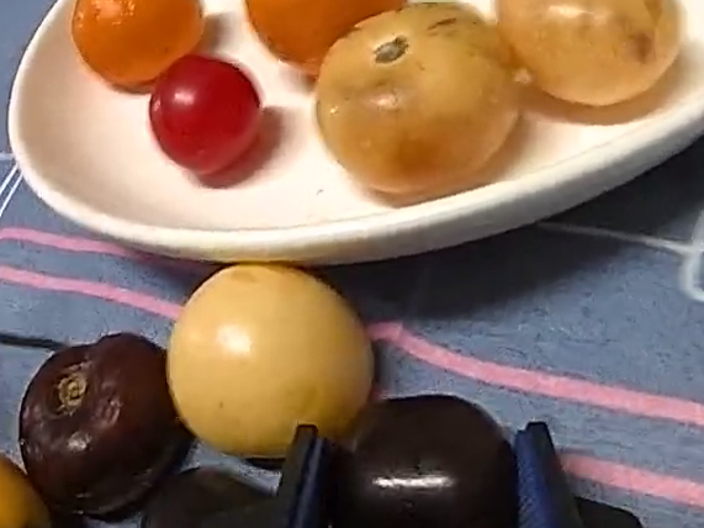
1. Using the red cherry tomato at (206, 114) as the origin, is the pale yellow fruit at (271, 358) up or down along the image's vertical axis?
Down
2. Does the pale yellow fruit at (271, 358) have a width smaller than 7 cm?
Yep
